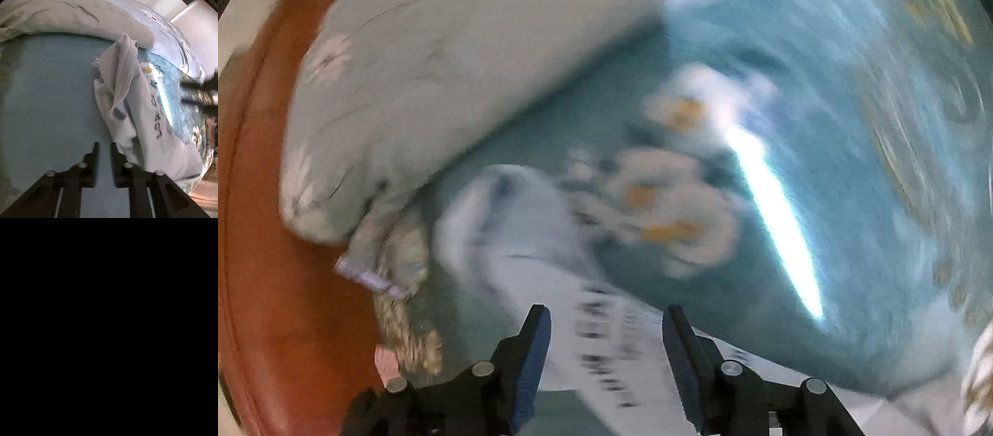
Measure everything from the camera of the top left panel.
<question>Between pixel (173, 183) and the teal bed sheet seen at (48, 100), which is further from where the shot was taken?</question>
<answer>the teal bed sheet seen at (48, 100)</answer>
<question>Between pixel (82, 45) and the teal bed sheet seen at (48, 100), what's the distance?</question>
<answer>14.9 centimetres</answer>
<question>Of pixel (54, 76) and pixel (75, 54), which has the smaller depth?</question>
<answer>pixel (54, 76)</answer>
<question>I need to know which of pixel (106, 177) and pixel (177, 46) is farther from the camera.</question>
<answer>pixel (177, 46)</answer>
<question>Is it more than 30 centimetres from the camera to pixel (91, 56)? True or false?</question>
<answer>false</answer>
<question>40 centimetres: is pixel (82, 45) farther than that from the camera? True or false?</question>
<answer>false</answer>
